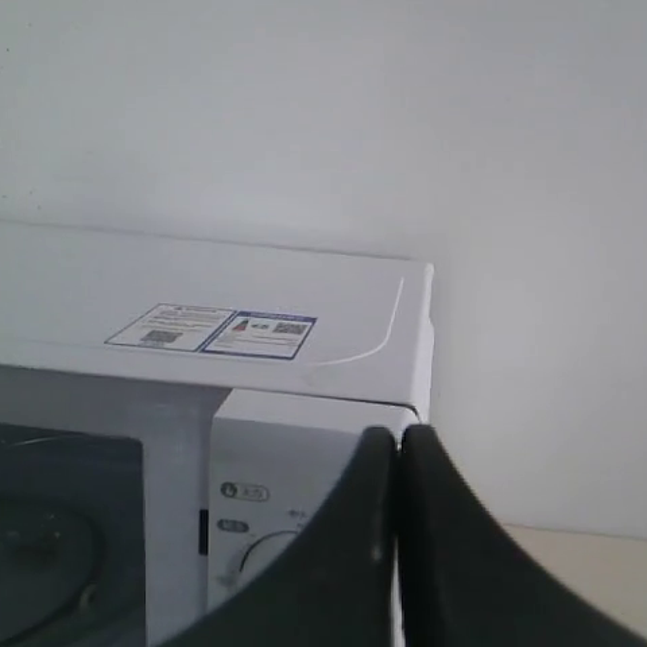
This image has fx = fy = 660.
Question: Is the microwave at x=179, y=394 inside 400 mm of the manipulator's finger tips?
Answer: yes

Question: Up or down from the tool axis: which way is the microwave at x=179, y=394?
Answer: down

